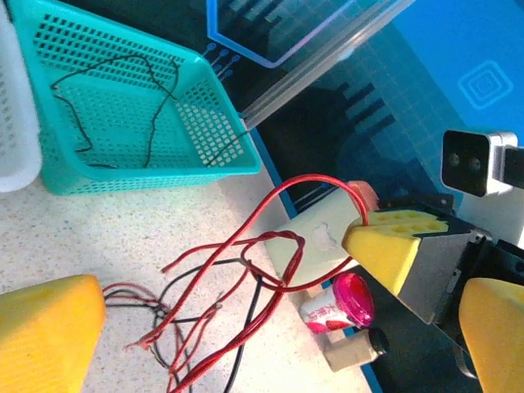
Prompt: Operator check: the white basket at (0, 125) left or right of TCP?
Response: left

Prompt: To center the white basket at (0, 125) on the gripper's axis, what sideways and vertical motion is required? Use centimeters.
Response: 26.6 to the left, 6.1 down

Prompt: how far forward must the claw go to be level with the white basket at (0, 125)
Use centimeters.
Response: 25.9

